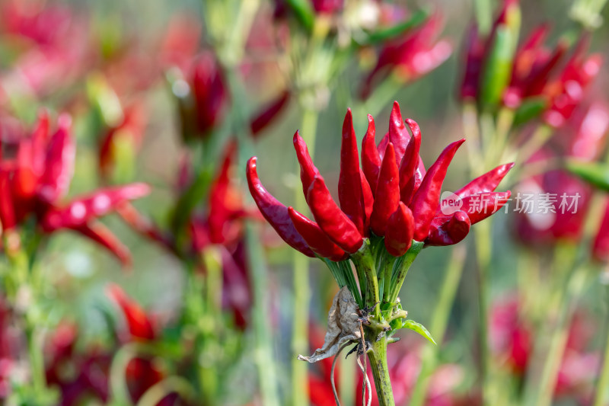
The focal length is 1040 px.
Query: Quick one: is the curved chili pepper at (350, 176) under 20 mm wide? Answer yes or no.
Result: Yes.
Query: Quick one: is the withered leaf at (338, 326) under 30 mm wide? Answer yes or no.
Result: Yes.
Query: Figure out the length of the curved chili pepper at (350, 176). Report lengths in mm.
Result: 50 mm.
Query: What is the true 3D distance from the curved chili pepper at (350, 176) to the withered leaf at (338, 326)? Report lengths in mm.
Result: 62 mm.
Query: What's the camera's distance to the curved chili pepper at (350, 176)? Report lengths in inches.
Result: 16.7 in.
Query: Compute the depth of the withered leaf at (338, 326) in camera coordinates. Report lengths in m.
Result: 0.424 m.
